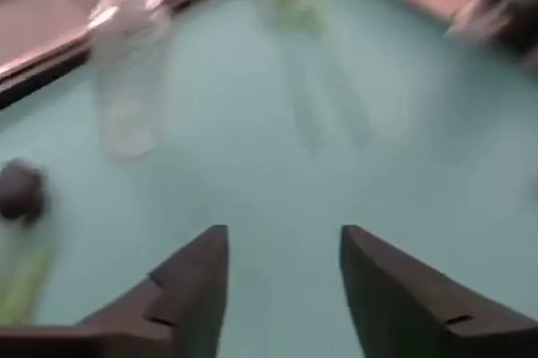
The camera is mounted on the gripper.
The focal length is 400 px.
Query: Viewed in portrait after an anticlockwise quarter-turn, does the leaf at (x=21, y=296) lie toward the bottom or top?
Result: Bottom
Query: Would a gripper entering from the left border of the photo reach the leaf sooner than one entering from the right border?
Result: Yes
